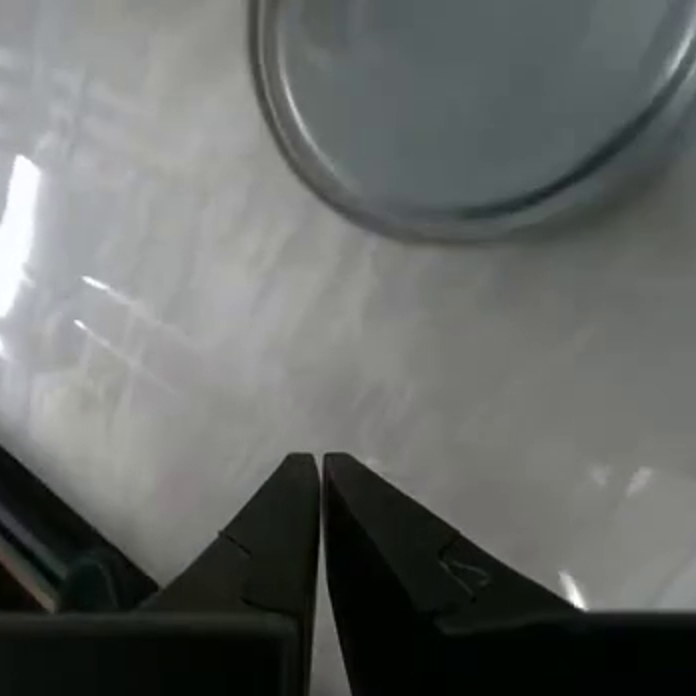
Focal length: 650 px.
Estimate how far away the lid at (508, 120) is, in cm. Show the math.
Actual size ~ 9.0 cm
Edges: (271, 120), (677, 120)
Size in the image = 677 - 271 = 406 px
Distance from the camera = focal length * actual size / size in the image = 650 * 9.0 / 406 = 14.4 cm
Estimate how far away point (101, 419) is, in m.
0.23
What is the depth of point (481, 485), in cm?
15.5
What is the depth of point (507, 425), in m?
0.15
